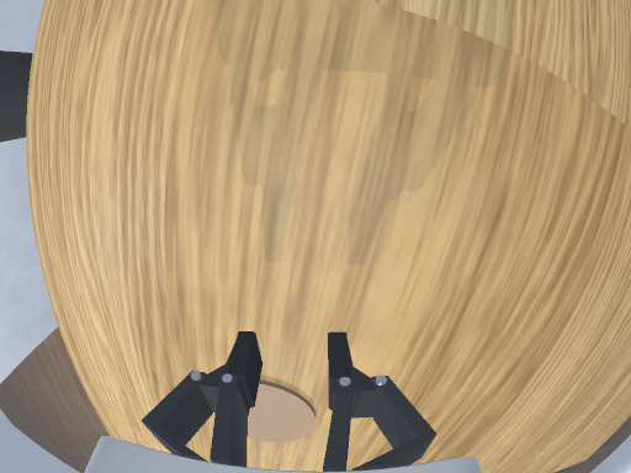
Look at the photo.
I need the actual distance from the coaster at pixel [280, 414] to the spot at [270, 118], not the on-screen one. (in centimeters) Approximately 21.6 cm.
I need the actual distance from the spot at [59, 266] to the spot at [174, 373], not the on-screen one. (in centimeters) Approximately 13.3 cm.
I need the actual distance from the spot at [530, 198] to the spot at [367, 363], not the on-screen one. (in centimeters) Approximately 15.0 cm.
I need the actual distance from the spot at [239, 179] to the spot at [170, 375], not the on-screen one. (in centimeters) Approximately 17.8 cm.
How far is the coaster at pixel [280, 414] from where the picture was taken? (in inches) 8.3 in, roughly.
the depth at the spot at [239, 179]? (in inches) Maybe 5.9 in.
